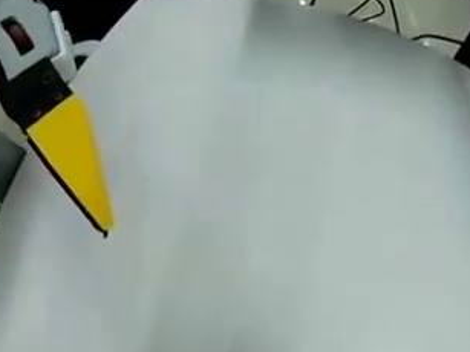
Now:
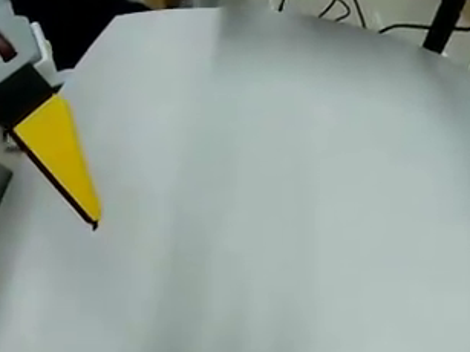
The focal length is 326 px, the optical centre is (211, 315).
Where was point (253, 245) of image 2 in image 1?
[261, 254]
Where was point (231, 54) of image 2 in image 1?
[258, 47]
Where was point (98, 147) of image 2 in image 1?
[114, 136]
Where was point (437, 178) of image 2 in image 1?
[451, 200]
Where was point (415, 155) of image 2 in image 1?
[433, 174]
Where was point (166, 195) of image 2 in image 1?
[179, 193]
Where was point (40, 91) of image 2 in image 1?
[56, 89]
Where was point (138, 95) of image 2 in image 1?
[158, 83]
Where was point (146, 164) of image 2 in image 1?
[161, 159]
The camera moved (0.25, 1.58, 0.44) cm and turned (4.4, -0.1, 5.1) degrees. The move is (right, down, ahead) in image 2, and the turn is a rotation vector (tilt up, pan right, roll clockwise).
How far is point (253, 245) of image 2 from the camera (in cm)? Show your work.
Match in image 1: (261, 254)
Lens distortion: small
Without the rotation = (261, 254) rotated by (-4.4, 0.1, -5.1) degrees = (257, 275)
Shift in y = 275 - 245 = 30 px
Pixels from centre = 275 - 315 = -40 px
Depth = (focal length * move down - pixels from centre * move ahead) / shift = (326 * 1.58 - (-40) * 0.44) / 30 = (515.08 - (-17.6)) / 30 = 532.68 / 30 = 17.8 cm
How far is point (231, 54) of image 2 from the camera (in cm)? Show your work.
Match in image 1: (258, 47)
Lens distortion: too large to triangulate
Depth ~ 22.1 cm
